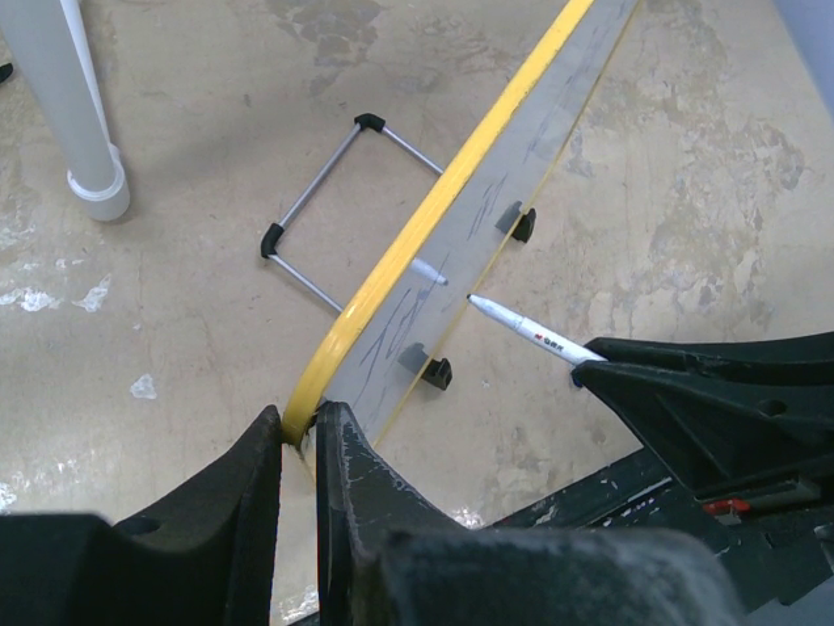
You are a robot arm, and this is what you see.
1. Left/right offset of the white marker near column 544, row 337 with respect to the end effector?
My estimate is 11.1 centimeters to the right.
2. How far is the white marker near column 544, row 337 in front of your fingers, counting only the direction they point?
9.9 centimeters ahead.
